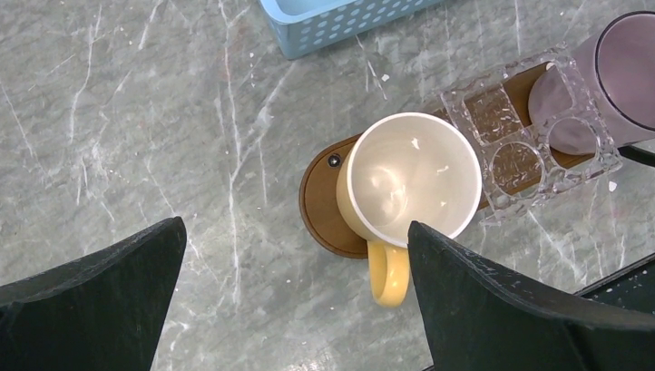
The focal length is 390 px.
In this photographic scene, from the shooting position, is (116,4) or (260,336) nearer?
(260,336)

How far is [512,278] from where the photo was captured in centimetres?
9.4

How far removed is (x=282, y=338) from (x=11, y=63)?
34.3 centimetres

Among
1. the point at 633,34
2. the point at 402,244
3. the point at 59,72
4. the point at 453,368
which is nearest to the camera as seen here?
the point at 453,368

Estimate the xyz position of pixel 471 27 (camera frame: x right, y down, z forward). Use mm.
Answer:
(143, -157, 393)

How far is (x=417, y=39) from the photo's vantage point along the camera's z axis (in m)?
0.39

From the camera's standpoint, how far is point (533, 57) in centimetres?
27.5

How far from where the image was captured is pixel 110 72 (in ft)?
1.13

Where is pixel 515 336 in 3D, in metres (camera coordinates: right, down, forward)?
(0.035, 0.028, 0.073)

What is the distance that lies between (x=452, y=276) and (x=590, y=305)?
0.03 metres

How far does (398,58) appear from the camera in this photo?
0.38 metres

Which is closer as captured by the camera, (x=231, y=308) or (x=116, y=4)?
(x=231, y=308)

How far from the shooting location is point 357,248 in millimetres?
323

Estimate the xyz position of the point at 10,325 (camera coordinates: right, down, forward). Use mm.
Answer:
(-52, 23, 62)

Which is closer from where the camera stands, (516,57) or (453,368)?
(453,368)

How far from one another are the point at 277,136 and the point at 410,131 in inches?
5.54

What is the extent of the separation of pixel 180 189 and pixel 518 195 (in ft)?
0.87

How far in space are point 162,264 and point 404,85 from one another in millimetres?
305

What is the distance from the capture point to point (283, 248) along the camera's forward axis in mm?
342

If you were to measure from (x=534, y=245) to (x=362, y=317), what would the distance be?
0.573ft

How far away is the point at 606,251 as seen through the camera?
0.38 metres

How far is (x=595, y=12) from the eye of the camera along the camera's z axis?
0.41 metres

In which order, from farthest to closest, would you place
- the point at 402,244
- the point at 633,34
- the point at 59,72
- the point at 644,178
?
the point at 644,178
the point at 59,72
the point at 633,34
the point at 402,244
